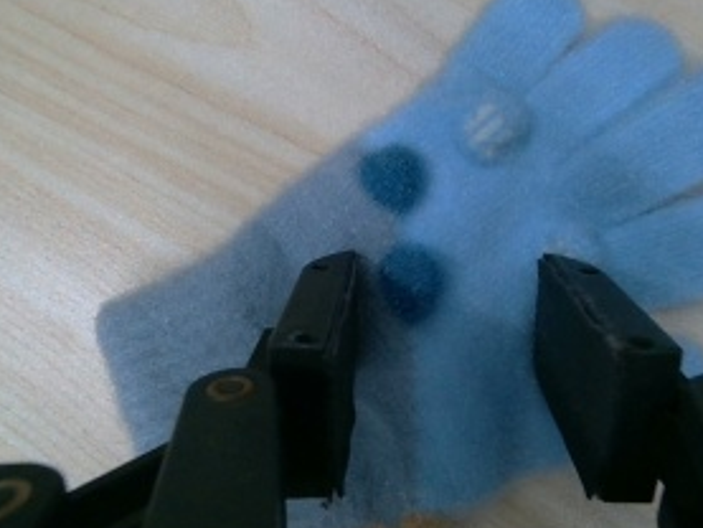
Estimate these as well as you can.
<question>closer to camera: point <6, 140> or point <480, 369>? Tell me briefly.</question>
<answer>The nearer one is point <480, 369>.</answer>
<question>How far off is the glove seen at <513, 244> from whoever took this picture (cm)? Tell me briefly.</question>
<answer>Approximately 9.3 centimetres.</answer>
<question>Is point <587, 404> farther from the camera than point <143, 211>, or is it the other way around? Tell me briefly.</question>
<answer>point <143, 211></answer>
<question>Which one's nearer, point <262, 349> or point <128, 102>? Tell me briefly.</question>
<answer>Point <262, 349>, by the look of it.</answer>
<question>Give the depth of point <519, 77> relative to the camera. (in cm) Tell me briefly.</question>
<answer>Approximately 10.9 centimetres.</answer>
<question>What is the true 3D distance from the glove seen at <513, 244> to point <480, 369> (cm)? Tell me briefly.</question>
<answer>~2.2 centimetres</answer>
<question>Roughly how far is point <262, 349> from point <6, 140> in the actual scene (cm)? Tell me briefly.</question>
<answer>The distance is about 8.5 centimetres.</answer>
